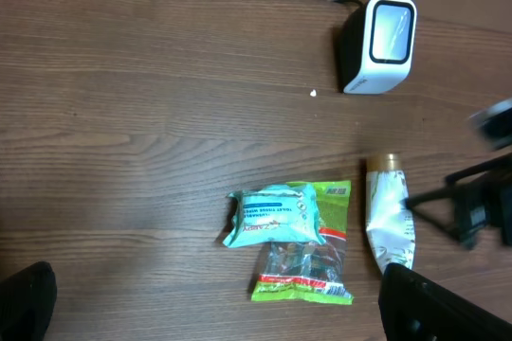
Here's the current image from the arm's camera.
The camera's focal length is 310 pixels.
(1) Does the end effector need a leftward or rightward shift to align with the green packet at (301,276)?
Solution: right
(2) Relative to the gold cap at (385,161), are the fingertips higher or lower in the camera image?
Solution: lower
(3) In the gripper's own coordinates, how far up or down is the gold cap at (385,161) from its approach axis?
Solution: down: 11.4 centimeters
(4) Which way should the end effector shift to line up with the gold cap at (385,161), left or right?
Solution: right
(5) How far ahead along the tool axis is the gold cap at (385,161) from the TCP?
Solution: 34.2 centimeters
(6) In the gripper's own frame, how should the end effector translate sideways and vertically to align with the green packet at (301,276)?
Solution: right: 11.6 centimeters and down: 23.2 centimeters
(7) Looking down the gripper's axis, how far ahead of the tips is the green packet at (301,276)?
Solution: 23.4 centimeters
